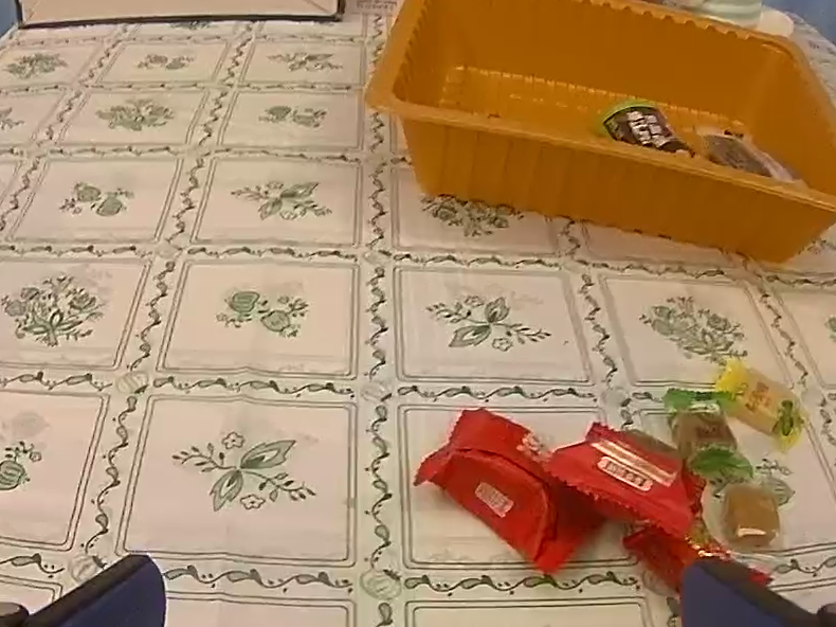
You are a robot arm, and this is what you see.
<question>how big is the darker snack packet near (488,463) lengthwise
Tell me briefly.</question>
<answer>0.059m end to end.</answer>
<question>the darker snack packet near (488,463) how wide
Answer in a sentence.</question>
<answer>I'd say 0.034m.</answer>
<question>Please identify which of the orange tray and the darker snack packet near (488,463) is nearest the camera. Tell me briefly.</question>
<answer>The darker snack packet, by the look of it.</answer>
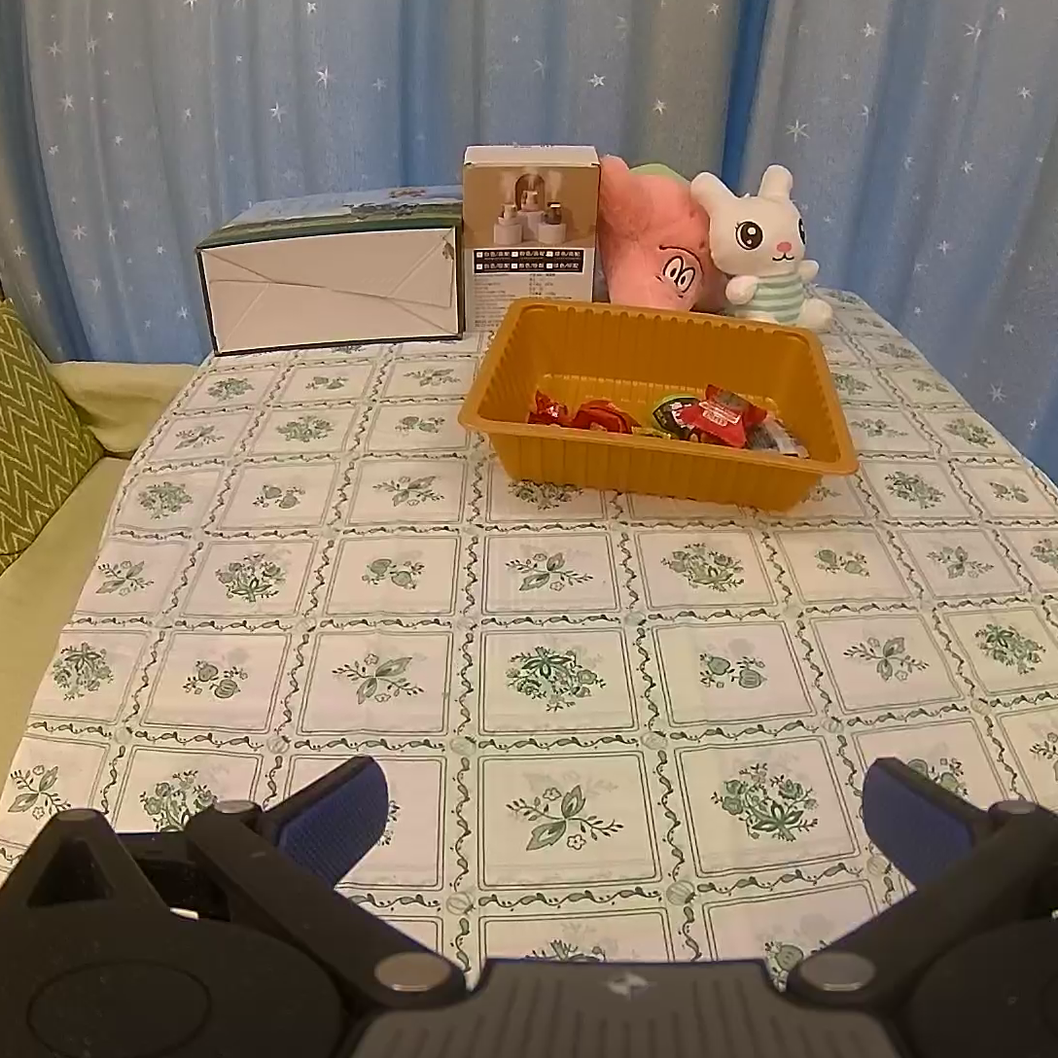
<question>the orange tray how wide
Answer in a sentence.</question>
<answer>I'd say 0.268m.</answer>
